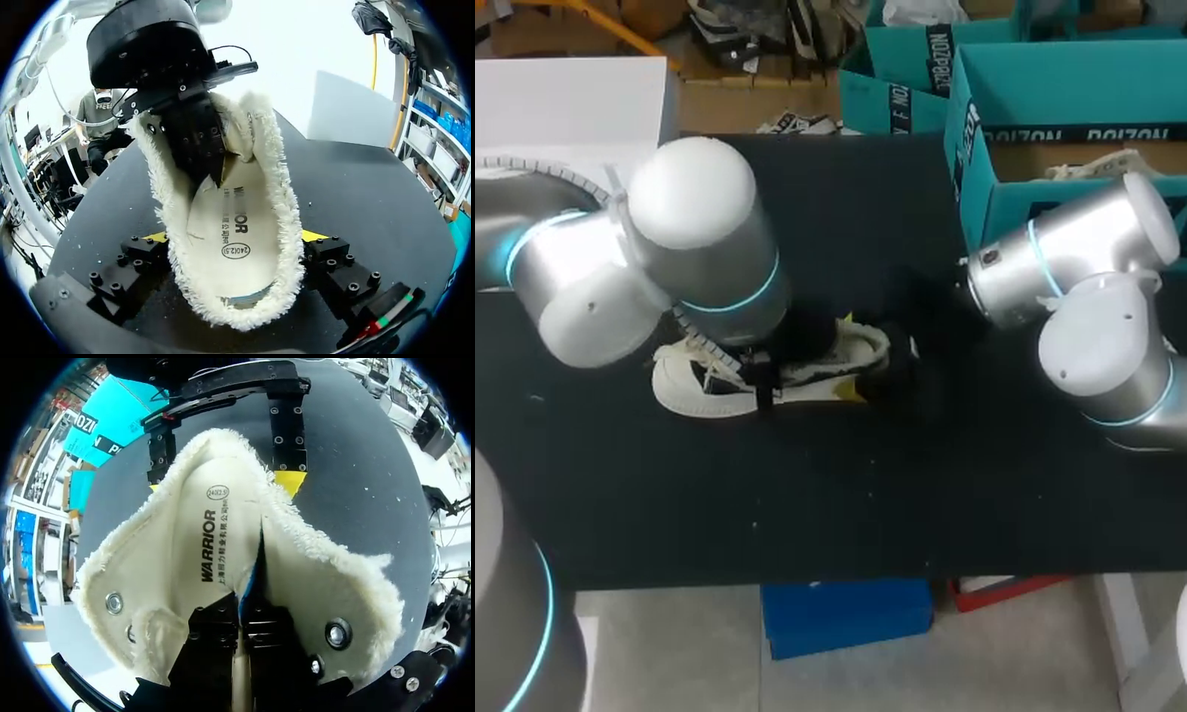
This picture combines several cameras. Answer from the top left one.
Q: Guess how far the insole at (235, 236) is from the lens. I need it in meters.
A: 0.098 meters
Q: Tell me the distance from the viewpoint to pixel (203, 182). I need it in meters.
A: 0.143 meters
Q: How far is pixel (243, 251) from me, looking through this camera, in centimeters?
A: 8.7 centimeters
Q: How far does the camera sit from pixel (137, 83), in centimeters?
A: 8.9 centimeters
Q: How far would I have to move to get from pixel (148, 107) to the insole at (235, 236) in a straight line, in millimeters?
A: 122 millimeters
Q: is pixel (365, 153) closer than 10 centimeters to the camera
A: no
